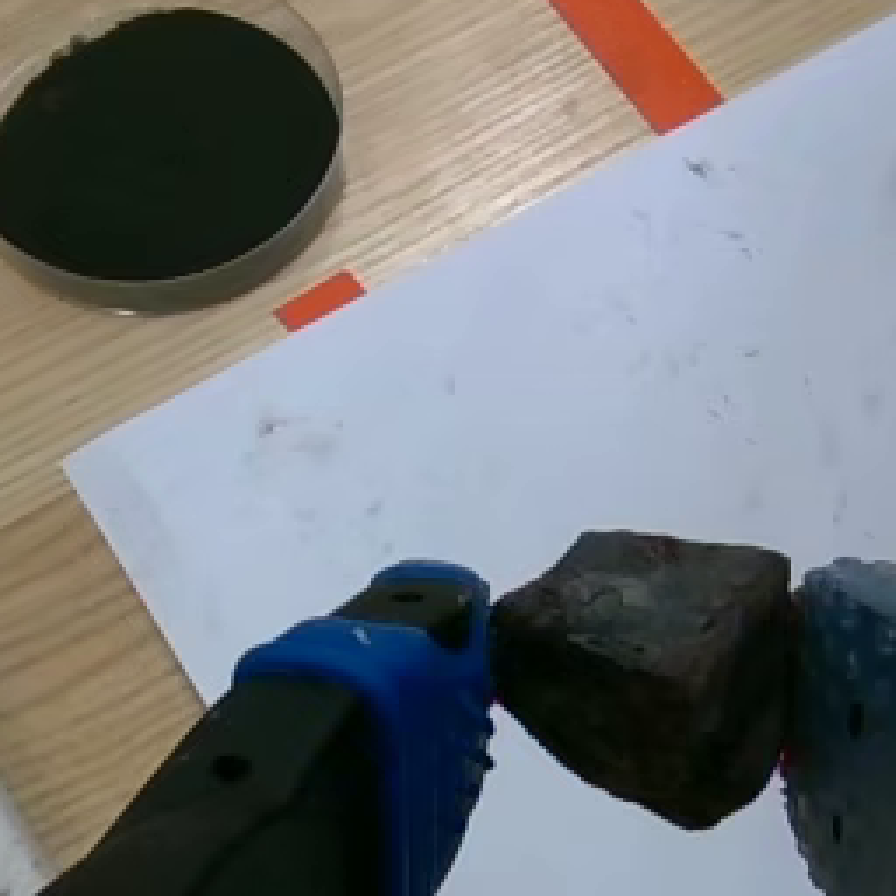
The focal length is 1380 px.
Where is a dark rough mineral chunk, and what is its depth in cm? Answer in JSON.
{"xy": [645, 652], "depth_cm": 13.4}
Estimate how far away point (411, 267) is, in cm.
31.5
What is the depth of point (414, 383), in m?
0.305
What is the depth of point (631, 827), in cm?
27.4
